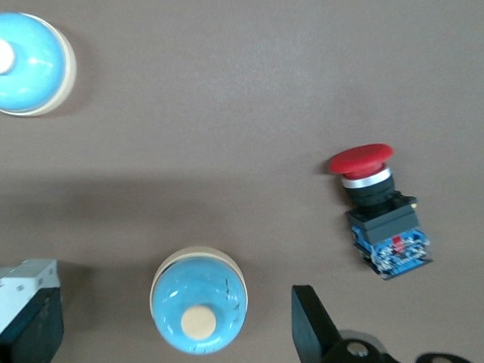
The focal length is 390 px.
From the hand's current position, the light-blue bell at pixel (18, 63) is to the left.
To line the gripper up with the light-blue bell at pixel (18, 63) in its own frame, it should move 9.1 cm to the left and 10.2 cm up.
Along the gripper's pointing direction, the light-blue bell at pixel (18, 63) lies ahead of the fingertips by 6.8 cm.
